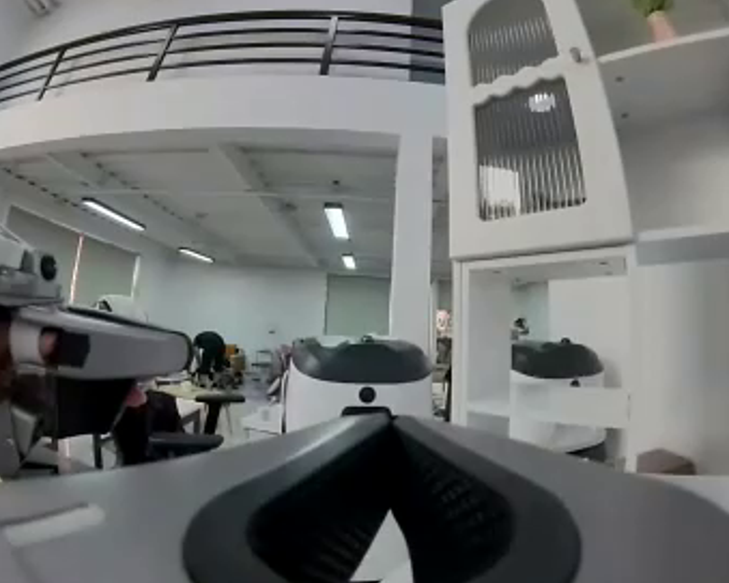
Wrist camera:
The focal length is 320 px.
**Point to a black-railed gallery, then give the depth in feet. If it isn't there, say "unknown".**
(218,50), 7 feet

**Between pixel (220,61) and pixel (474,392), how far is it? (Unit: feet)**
10 feet

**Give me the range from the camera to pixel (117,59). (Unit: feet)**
7 feet

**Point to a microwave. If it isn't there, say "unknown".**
unknown

